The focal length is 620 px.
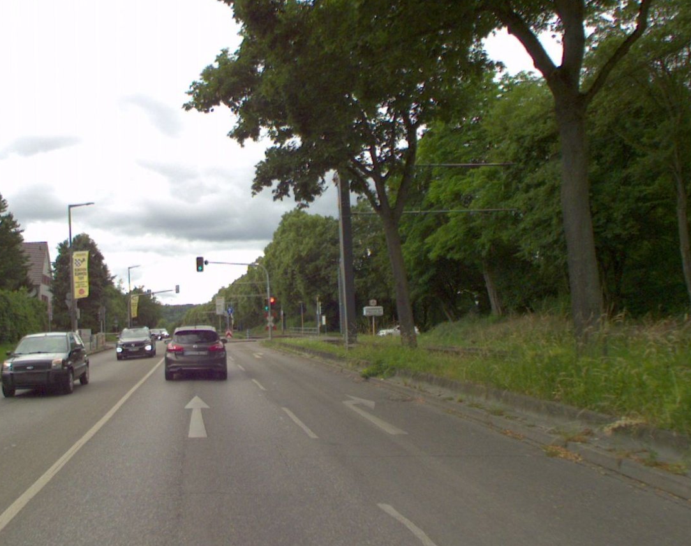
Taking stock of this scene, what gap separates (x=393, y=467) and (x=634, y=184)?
24326 millimetres

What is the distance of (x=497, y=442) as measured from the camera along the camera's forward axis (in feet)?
27.0

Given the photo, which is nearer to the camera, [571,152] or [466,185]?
[571,152]

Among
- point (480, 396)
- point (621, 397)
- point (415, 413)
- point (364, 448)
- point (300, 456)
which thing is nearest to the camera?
point (300, 456)

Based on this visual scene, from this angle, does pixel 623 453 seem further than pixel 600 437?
No

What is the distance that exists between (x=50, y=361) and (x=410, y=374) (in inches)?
341

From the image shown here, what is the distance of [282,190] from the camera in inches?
765

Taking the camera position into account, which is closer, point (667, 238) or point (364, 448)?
point (364, 448)

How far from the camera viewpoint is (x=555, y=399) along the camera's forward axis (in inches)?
371

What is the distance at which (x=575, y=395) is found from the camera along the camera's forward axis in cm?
911

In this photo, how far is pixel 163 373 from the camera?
18915mm

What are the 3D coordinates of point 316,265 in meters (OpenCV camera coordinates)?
(-3.92, -0.85, 70.62)

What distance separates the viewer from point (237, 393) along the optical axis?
529 inches

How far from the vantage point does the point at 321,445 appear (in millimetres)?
7526

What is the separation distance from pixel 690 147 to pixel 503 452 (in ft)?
74.6

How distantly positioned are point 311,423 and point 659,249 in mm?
23657

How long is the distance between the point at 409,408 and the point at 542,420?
2665mm

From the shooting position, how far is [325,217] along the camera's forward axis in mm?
75779

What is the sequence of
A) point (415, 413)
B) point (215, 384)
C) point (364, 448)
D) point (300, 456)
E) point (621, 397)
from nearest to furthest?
point (300, 456) → point (364, 448) → point (621, 397) → point (415, 413) → point (215, 384)

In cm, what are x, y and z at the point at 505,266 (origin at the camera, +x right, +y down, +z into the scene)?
(888, -25, 4113)

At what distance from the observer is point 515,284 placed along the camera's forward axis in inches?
1580

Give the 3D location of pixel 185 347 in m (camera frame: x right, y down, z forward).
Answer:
(-4.40, 1.97, 16.21)

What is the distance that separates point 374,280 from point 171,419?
5711cm
